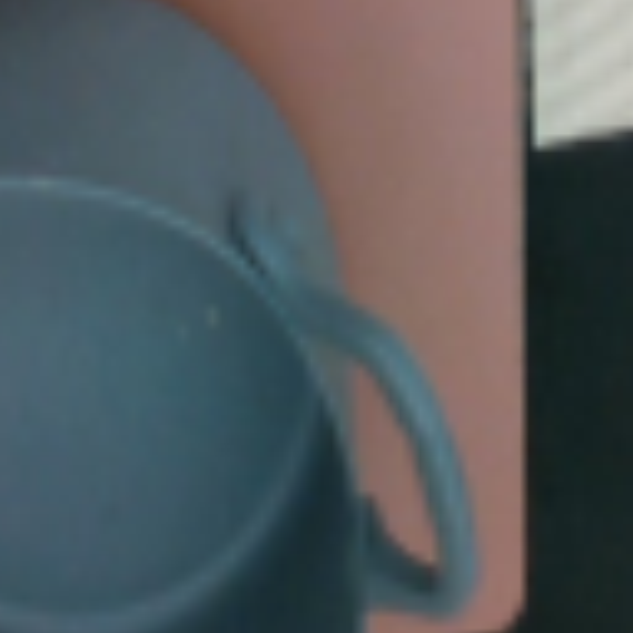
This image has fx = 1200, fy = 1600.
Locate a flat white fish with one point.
This image doesn't seem to have a flat white fish in it.
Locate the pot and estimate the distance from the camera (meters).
column 44, row 479, 0.261 m
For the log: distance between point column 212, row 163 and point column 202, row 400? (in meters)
about 0.056 m
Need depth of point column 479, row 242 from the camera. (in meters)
about 0.264 m
